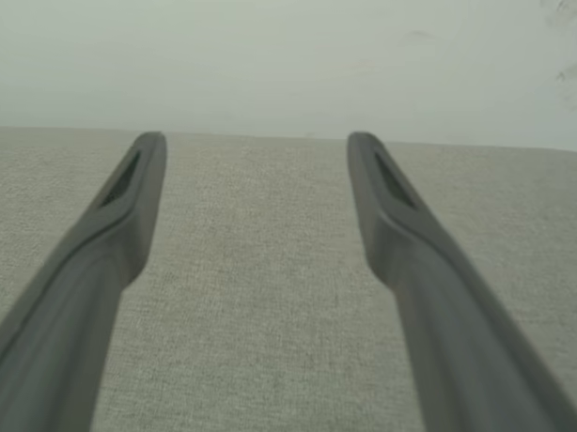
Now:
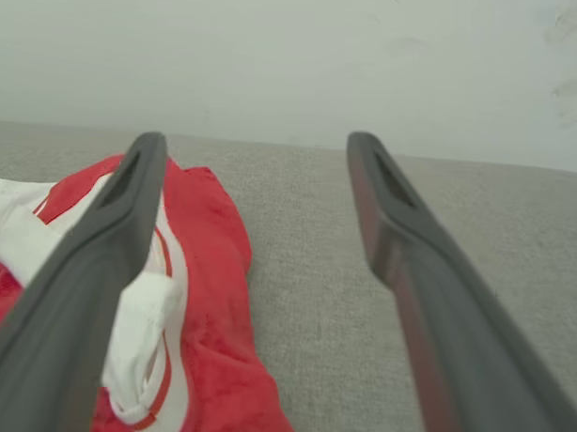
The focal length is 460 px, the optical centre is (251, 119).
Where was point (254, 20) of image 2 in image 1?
[262, 19]
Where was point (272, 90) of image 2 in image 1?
[282, 87]
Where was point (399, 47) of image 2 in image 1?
[404, 39]
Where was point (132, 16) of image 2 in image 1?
[145, 22]
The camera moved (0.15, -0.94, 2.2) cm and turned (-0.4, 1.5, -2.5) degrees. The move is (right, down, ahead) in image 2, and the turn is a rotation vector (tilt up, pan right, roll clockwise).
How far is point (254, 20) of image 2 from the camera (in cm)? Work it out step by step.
Same point in image 1: (262, 19)
Lens distortion: small
With the camera's turn undone = (262, 19) rotated by (0.4, -1.5, 2.5) degrees = (254, 16)
Disparity in y = 16 - 20 = -4 px, too small to triangulate
Depth ≈ 61.7 cm
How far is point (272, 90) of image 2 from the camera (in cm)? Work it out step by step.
Same point in image 1: (282, 87)
Lens distortion: small
With the camera's turn undone = (282, 87) rotated by (0.4, -1.5, 2.5) degrees = (271, 85)
Disparity in y = 85 - 90 = -5 px, too small to triangulate
Depth ≈ 65.4 cm
